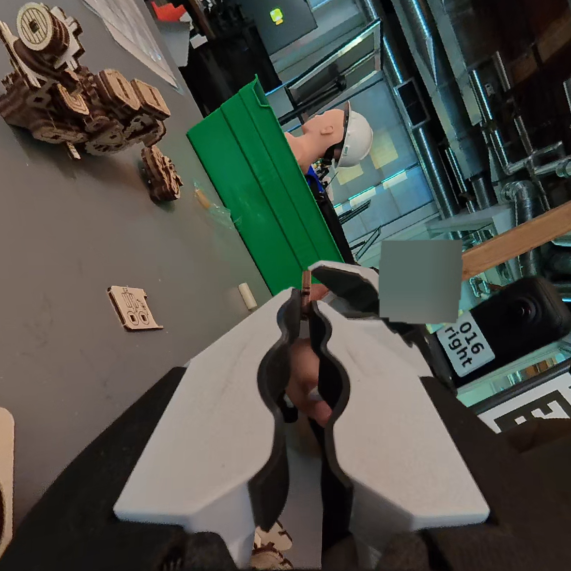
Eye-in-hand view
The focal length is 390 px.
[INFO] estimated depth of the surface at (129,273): 21 cm.
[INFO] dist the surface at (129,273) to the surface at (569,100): 327 cm.
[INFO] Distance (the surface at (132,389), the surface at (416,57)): 597 cm.
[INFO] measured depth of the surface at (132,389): 16 cm.
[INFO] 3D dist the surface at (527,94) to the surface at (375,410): 490 cm.
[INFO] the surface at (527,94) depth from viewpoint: 395 cm.
